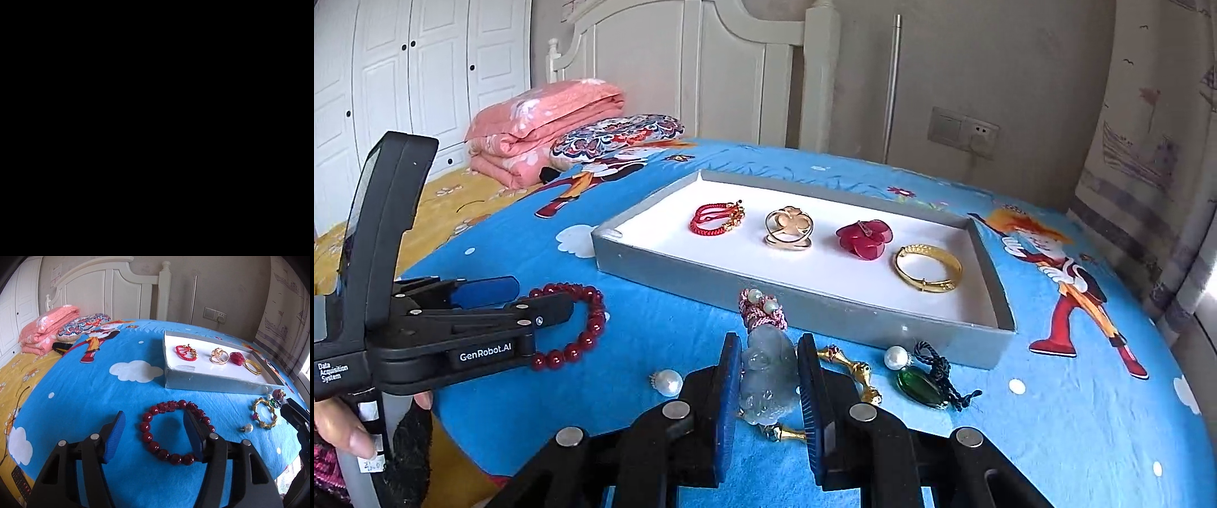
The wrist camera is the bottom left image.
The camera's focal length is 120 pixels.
Report the depth value at the patterned pillow at (x=83, y=326). [cm] No need to be exact.
50
Which is the more distant of the surface at (x=195, y=458) and the surface at (x=212, y=376)?
surface at (x=212, y=376)
Check whether the distance from the camera to the surface at (x=147, y=312) is below 30 cm. Answer yes or no.
No
Tell me if the surface at (x=80, y=303) is nearer to the camera than 50 cm. Answer yes or no.
No
Estimate the distance that separates the surface at (x=195, y=458) and the patterned pillow at (x=83, y=326). [cm] No need to be exact.
69
